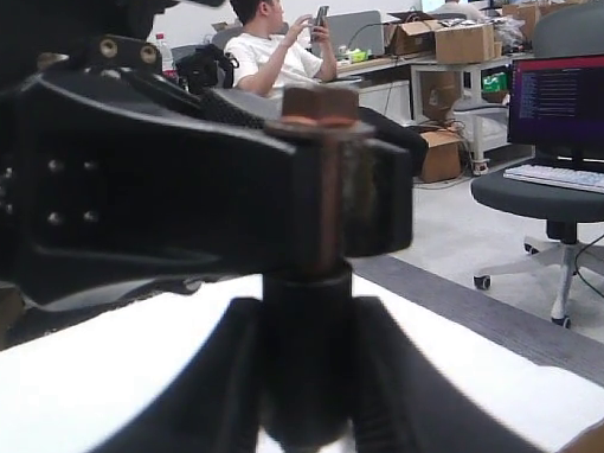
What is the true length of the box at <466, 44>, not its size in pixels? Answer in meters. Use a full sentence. Measured along its longest side, the box at <466, 44> is about 0.33 metres.
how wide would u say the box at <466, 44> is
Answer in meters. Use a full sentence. The box at <466, 44> has a width of 0.20 metres.
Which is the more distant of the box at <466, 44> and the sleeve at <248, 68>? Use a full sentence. Ranking the box at <466, 44> and the sleeve at <248, 68> by depth, the farther comes out as the box.
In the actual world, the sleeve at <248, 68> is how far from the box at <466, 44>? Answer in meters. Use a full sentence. The box at <466, 44> lies at a distance from the sleeve at <248, 68> of about 1.45 metres.
